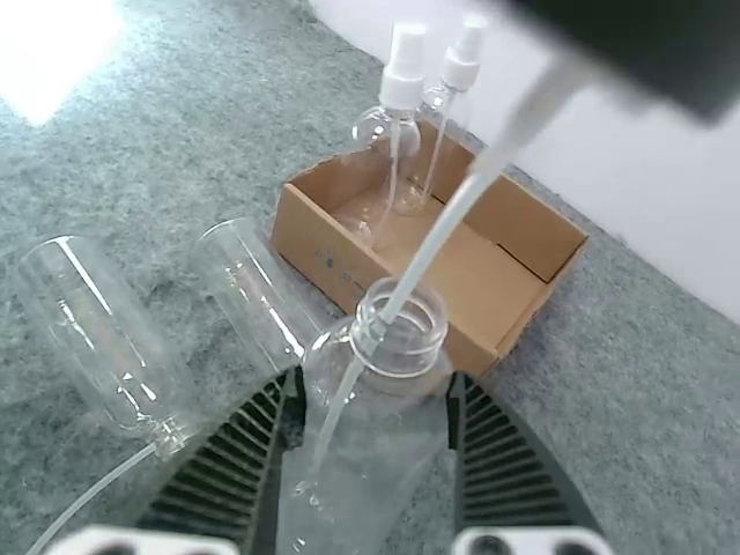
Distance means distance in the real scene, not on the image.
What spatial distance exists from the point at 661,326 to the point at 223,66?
436 millimetres

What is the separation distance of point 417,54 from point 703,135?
28.4 centimetres

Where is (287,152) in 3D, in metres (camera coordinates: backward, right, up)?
(-0.414, -0.075, 0.101)

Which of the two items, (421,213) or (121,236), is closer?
(121,236)

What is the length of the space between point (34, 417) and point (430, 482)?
0.19m

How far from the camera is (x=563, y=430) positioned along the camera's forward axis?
1.064 ft

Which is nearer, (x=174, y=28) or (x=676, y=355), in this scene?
(x=676, y=355)

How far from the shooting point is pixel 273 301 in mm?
313

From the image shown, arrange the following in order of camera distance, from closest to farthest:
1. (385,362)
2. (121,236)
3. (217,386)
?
(385,362)
(217,386)
(121,236)

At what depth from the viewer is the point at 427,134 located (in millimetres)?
390

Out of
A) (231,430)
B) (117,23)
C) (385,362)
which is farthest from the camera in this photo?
(117,23)

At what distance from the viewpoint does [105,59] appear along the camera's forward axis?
413 mm

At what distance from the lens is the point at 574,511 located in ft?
0.27

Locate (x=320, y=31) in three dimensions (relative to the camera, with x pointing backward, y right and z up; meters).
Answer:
(-0.570, -0.066, 0.270)

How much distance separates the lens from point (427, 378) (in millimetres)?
130

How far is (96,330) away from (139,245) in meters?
0.06

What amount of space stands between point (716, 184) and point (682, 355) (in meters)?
0.14

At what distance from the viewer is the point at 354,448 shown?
141 millimetres

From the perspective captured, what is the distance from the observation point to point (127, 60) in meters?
0.42

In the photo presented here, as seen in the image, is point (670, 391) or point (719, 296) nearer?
point (670, 391)

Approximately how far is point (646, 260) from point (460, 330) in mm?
309

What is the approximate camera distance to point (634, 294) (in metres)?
0.45

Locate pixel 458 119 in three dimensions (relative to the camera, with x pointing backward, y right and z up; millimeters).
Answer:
(-371, 55, 113)
